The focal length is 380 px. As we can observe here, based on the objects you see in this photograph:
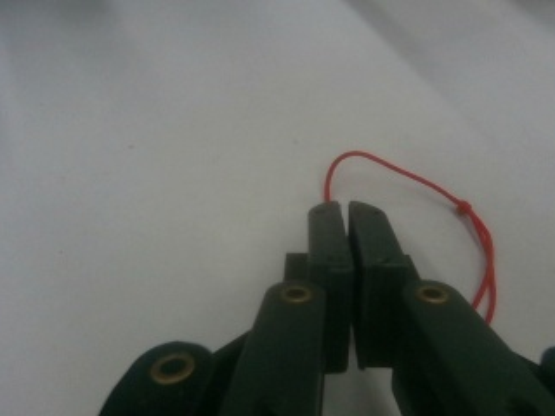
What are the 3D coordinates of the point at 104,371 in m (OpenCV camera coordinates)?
(-0.047, 0.045, 0.108)

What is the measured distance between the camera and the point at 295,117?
14.7cm

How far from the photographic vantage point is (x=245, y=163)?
13.9cm

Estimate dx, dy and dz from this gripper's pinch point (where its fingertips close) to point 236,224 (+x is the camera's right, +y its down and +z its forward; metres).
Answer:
(-0.032, -0.001, 0.016)

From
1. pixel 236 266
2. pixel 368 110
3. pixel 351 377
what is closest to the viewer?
pixel 351 377

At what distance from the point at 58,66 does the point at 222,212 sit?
10.7 centimetres

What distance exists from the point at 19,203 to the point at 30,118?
40 mm

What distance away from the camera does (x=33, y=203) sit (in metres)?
0.137

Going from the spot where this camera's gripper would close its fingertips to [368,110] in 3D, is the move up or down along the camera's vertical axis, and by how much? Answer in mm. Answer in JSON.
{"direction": "up", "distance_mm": 45}

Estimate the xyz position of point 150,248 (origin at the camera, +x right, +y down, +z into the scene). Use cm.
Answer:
(-4.1, 1.3, 12.5)

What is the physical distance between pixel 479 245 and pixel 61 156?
151 millimetres

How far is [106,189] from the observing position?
0.137 m

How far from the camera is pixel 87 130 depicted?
0.498ft

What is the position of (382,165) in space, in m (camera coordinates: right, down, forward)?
(0.038, -0.015, 0.133)

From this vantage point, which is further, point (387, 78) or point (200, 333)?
point (387, 78)

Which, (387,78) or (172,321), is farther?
(387,78)

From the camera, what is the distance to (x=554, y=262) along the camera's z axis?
11.1cm

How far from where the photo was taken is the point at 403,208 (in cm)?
12.4

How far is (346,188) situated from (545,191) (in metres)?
0.070

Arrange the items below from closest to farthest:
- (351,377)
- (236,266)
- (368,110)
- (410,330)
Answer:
(410,330), (351,377), (236,266), (368,110)

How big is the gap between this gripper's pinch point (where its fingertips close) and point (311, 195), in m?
0.023

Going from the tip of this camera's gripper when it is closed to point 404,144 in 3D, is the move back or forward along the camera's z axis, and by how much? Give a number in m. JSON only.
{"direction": "forward", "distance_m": 0.026}

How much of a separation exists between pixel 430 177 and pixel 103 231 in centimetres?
11.3

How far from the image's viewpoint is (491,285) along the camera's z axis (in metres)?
0.109

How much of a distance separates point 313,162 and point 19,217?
102mm

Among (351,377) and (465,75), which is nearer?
(351,377)

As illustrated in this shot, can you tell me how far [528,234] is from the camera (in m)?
0.116
